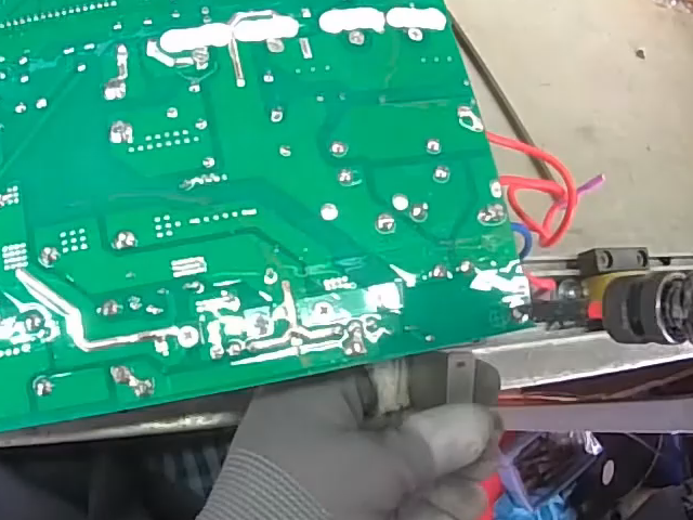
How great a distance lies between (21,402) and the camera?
6.98 inches

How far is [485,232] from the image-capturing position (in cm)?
22.3

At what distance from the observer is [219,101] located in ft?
0.691

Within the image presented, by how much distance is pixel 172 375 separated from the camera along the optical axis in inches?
7.45

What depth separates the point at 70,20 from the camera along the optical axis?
20.6 centimetres

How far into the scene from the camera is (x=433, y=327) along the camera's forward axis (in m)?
0.212
